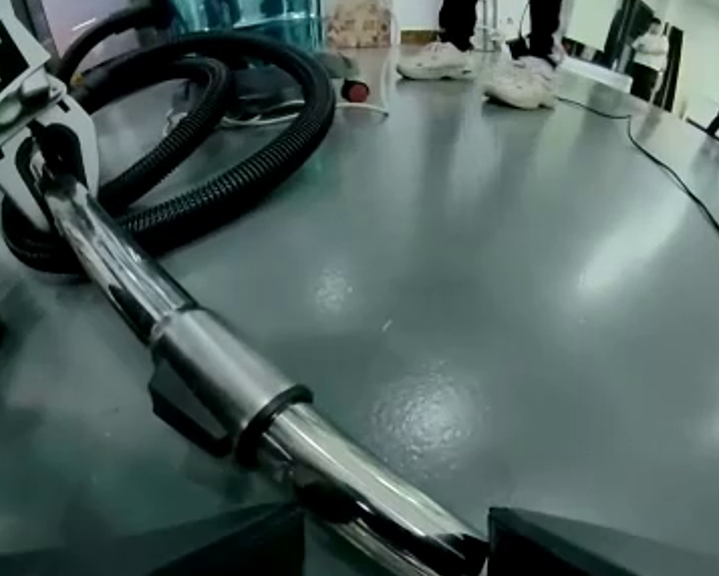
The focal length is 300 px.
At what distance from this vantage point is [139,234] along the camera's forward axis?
266 mm

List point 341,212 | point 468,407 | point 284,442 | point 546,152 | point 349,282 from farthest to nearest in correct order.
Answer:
1. point 546,152
2. point 341,212
3. point 349,282
4. point 468,407
5. point 284,442

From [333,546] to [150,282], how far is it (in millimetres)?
184

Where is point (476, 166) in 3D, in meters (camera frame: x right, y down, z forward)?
(0.157, -0.174, 0.412)

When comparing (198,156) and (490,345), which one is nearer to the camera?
(490,345)

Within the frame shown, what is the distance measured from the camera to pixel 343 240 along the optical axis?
0.285 metres

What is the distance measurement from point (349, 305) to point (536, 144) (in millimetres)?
500

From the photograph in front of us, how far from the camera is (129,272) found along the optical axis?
0.180 m

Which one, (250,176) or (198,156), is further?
(198,156)

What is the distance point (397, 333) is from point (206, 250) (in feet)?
0.665

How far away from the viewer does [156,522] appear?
0.403 feet

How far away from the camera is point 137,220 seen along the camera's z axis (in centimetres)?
26.9

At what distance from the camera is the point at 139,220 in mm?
269

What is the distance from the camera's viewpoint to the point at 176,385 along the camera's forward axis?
0.432 ft

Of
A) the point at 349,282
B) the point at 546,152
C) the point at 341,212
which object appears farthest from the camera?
the point at 546,152

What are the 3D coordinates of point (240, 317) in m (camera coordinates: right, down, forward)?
(-0.088, 0.019, 0.223)

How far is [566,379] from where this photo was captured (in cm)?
16.9

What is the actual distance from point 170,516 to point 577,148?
2.480 ft

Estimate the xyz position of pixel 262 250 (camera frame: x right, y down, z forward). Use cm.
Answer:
(-8.6, -3.5, 27.9)

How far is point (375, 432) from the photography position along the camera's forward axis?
0.515ft

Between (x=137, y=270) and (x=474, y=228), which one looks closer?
(x=137, y=270)

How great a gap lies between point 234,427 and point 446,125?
1.892ft

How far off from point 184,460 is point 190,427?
0.047 meters
